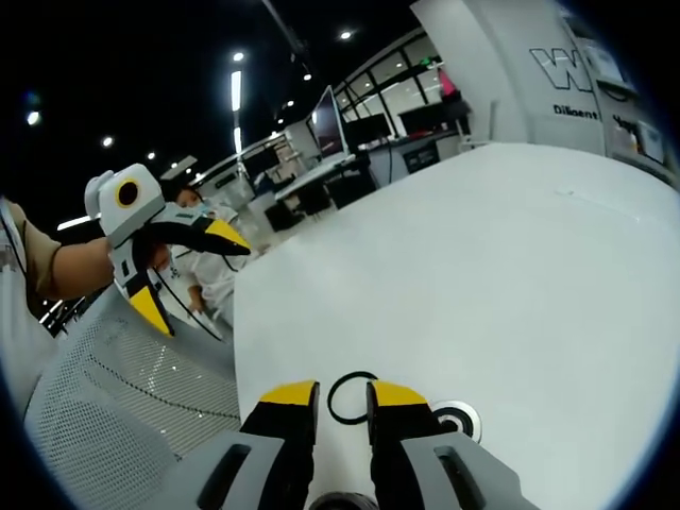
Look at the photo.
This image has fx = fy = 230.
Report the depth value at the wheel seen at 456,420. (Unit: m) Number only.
0.092

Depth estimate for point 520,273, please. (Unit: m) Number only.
0.176

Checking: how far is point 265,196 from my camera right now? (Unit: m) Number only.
3.077

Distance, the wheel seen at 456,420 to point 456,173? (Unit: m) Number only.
0.583

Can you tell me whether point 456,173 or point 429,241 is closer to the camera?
point 429,241

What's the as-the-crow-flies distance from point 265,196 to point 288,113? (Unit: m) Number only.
1.935

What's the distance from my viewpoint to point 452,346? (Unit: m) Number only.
0.154

